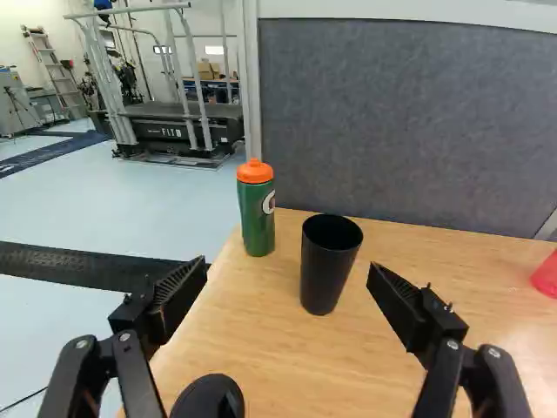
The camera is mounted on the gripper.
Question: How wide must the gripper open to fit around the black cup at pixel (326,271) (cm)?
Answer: 7.7 cm

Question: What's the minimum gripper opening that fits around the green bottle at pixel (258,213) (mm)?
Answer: 70 mm

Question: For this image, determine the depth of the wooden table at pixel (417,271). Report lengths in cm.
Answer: 46.3 cm

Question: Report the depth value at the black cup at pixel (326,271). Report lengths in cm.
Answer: 29.7 cm

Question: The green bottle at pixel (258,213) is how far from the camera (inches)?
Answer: 16.3 in

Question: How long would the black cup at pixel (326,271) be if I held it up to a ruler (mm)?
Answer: 174 mm

